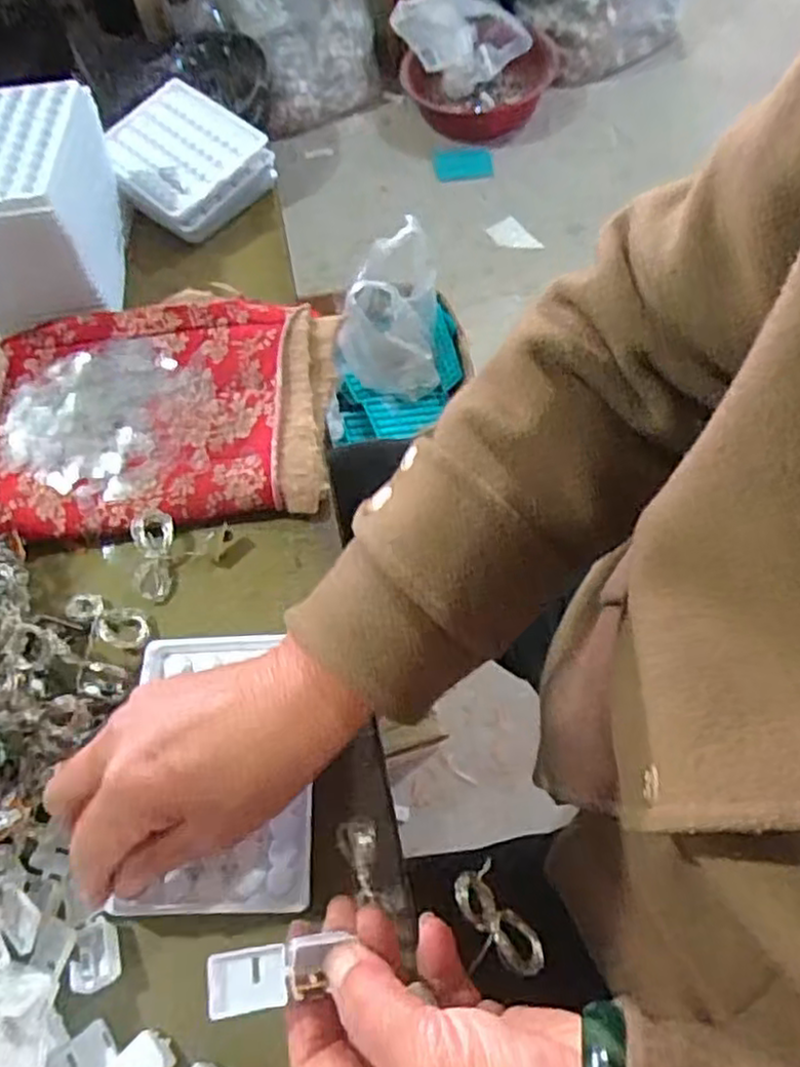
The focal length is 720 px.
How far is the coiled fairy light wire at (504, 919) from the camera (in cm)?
29.4
